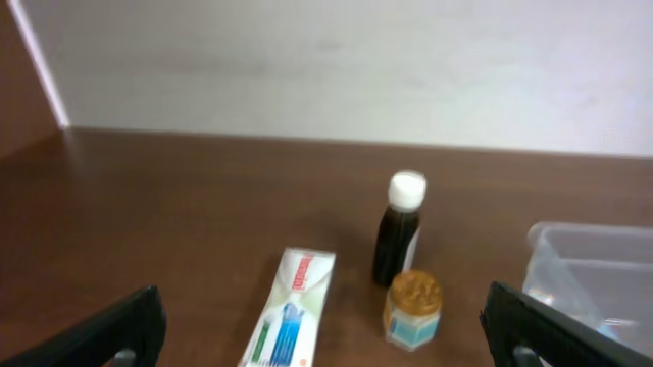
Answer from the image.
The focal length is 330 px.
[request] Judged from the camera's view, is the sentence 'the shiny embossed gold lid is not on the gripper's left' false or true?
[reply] true
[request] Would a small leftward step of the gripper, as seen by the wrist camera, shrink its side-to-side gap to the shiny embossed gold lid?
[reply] no
